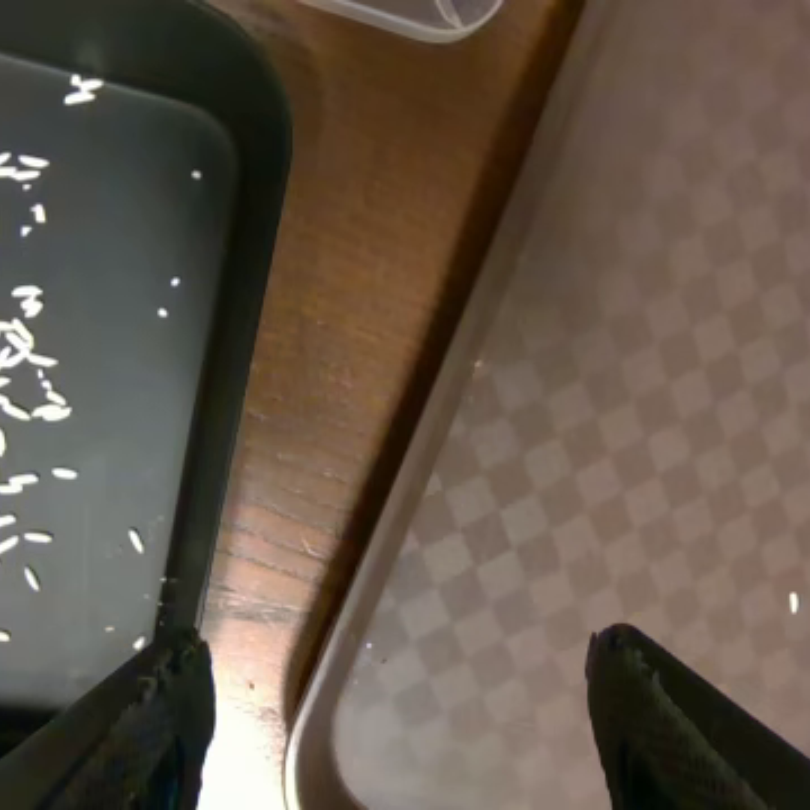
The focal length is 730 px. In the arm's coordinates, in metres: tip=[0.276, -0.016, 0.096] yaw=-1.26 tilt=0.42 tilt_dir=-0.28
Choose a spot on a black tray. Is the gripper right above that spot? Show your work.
Black tray: pixel (160, 187)
Where the gripper would land: (296, 486)
Gap right in the image ≈ -0.033 m
Gap up in the image ≈ 0.076 m
Image right, in the arm's axes = (cos(yaw), sin(yaw)) = (cos(-1.26), sin(-1.26)) = (0.306, -0.952)
Image up, in the arm's axes = (-sin(yaw), cos(yaw)) = (0.952, 0.306)
Move = gap right × image right + gap up × image up = -0.033 × (0.306, -0.952) + 0.076 × (0.952, 0.306) = (0.062, 0.055) m
New position = tip + move = (0.276, -0.016) + (0.062, 0.055) = (0.338, 0.039) m
Distance to move = √(0.062² + 0.055²) = 0.083 m
Lined up (within 0.02 m)? 0.083 ≥ 0.02, so no
